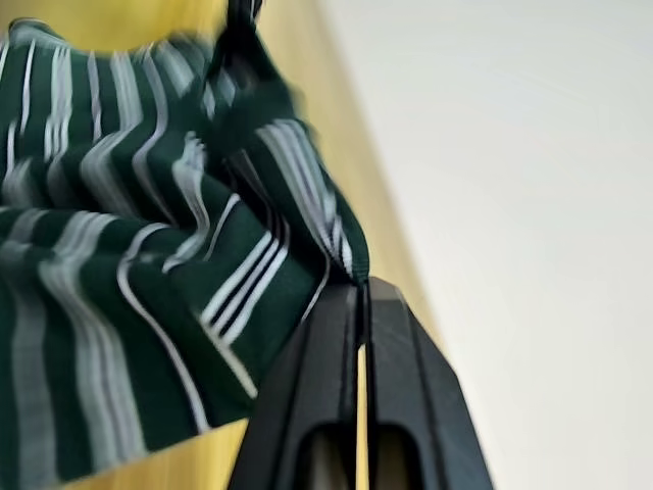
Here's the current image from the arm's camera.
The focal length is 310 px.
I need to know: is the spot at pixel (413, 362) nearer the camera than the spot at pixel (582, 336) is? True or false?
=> True.
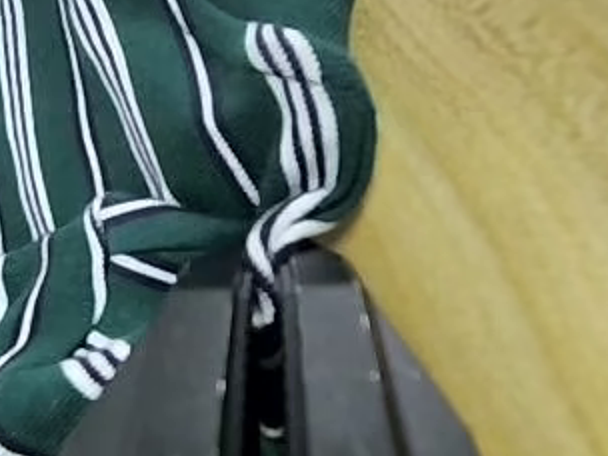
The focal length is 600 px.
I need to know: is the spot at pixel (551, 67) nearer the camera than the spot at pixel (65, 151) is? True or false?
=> True.
